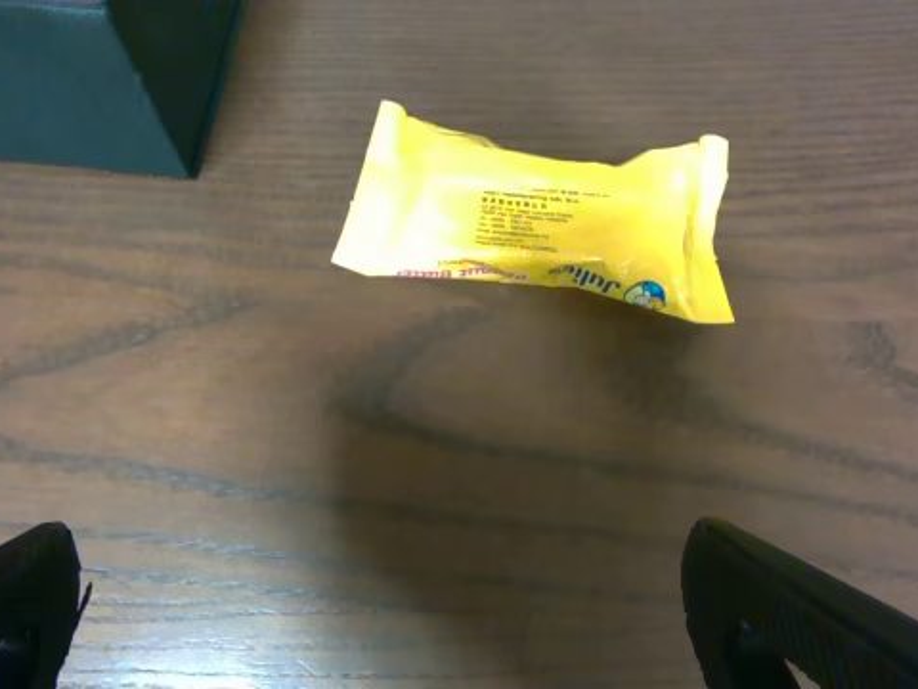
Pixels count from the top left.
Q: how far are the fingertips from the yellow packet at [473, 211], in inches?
5.4 inches
